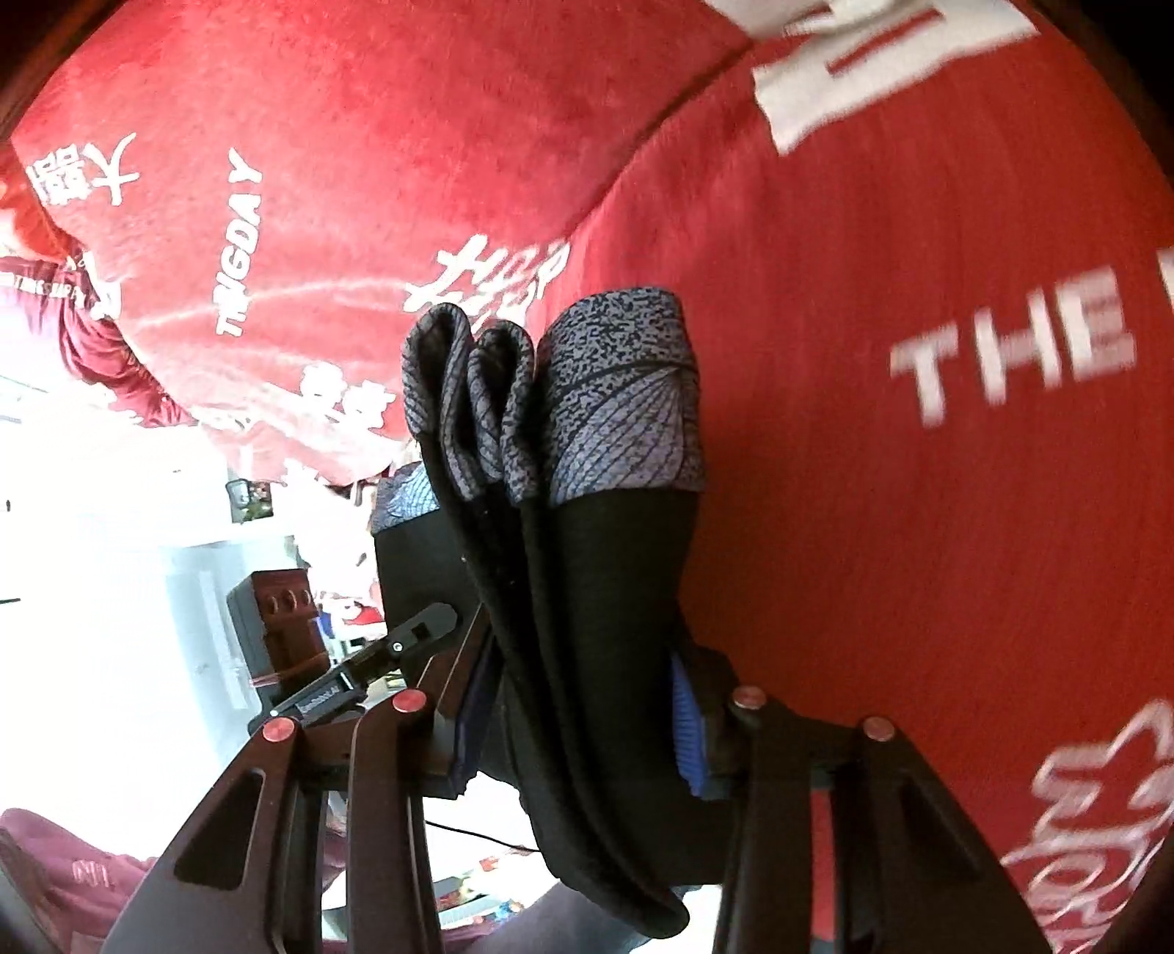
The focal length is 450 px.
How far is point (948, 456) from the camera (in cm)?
10.7
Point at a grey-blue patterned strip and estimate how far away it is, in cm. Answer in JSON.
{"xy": [617, 365], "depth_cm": 10.0}
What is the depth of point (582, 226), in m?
0.273
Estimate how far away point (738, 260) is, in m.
0.174
